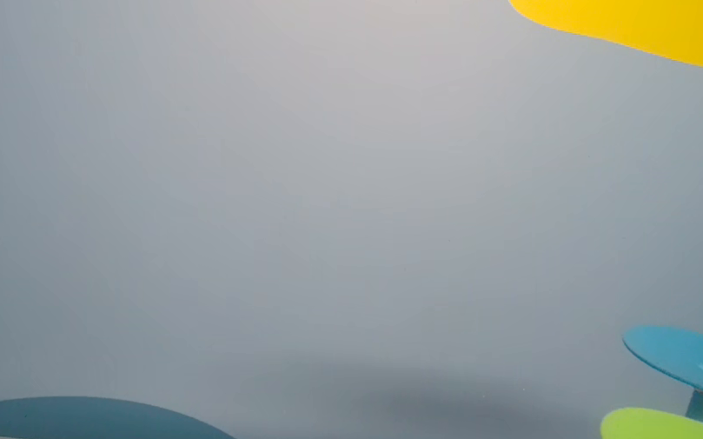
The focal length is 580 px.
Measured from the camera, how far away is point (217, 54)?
433 mm

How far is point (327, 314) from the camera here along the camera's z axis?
51.3 cm

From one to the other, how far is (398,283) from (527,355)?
0.494 feet

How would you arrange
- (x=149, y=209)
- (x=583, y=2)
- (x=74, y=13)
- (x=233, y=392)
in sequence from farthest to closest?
1. (x=233, y=392)
2. (x=583, y=2)
3. (x=149, y=209)
4. (x=74, y=13)

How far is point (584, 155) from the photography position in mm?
521

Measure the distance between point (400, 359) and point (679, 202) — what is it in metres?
0.281

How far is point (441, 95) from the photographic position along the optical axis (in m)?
0.478

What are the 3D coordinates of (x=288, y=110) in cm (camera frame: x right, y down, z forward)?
(-5.1, -7.6, 45.5)

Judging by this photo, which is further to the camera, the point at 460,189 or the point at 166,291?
the point at 460,189

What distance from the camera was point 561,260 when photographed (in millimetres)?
547

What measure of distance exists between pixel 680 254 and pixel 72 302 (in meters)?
0.543

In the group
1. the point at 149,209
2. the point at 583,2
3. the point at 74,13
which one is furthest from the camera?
the point at 583,2

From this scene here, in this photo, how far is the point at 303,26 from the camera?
440 millimetres

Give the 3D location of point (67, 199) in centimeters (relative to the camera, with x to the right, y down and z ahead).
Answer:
(-22.3, -1.3, 43.7)

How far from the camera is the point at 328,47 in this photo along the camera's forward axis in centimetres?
44.9

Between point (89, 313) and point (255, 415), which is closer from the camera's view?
point (89, 313)

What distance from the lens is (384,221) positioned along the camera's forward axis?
499 millimetres

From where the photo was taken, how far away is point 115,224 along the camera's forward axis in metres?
0.451

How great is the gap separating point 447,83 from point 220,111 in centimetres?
18.1

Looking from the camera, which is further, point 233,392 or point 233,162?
point 233,392

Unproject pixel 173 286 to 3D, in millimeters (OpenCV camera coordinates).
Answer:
(-151, 54, 475)

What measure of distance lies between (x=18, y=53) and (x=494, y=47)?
357 mm

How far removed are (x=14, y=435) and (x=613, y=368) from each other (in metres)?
0.564
